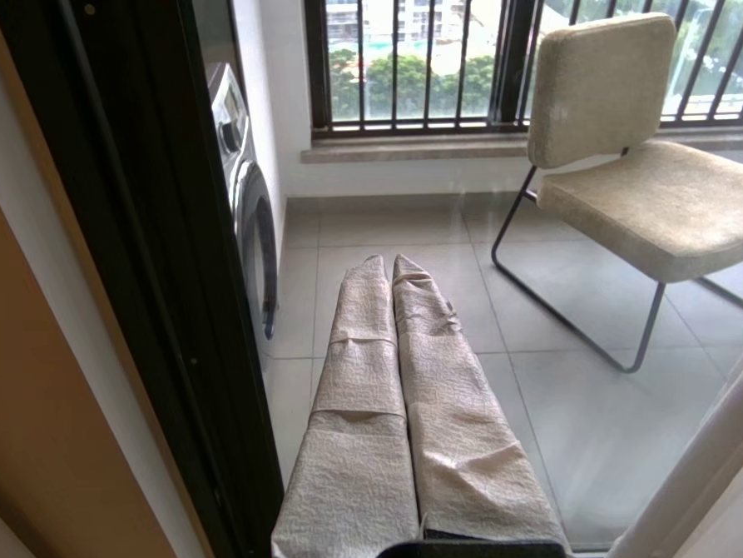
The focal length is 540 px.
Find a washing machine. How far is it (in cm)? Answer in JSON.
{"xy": [247, 188], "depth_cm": 110.3}
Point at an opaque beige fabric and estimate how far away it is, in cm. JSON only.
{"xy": [687, 211], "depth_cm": 148.9}
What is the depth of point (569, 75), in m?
1.525
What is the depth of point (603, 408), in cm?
149.6
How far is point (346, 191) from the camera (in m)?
2.200
